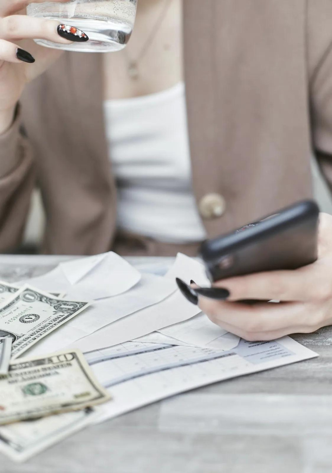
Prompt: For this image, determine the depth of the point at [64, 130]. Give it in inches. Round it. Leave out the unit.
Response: 41

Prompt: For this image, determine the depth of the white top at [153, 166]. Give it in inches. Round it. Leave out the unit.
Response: 40

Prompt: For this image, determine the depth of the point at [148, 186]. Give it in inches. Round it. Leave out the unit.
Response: 41

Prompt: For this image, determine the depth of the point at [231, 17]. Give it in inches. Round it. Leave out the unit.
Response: 37

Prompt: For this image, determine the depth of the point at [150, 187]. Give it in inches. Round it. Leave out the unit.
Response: 41

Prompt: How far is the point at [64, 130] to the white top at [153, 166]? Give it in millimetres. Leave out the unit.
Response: 143

